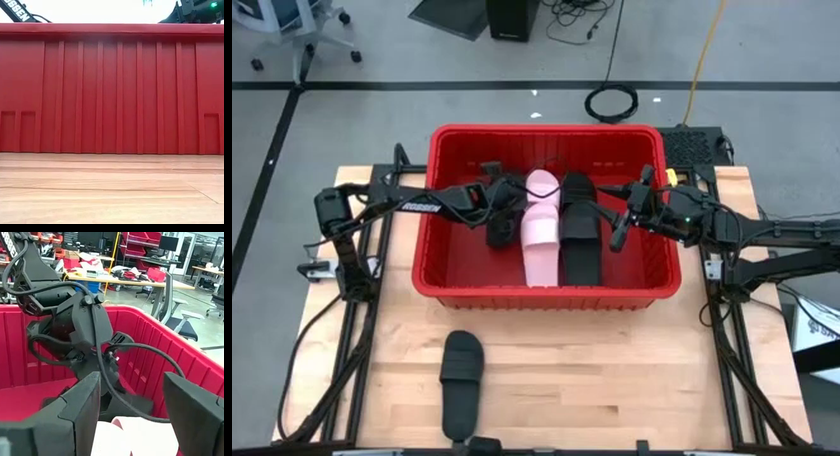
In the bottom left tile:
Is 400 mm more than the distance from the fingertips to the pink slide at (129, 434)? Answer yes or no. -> Yes.
